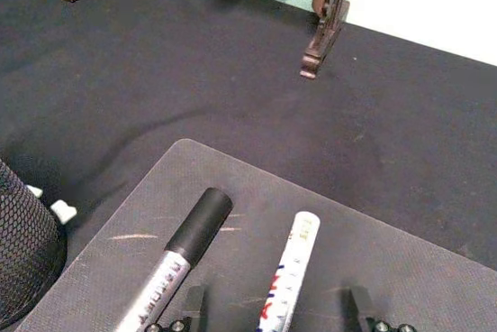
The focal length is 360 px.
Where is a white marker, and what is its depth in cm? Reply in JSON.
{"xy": [285, 271], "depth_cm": 18.9}
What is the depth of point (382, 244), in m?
0.214
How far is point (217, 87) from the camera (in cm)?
28.7
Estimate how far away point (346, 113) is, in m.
0.277
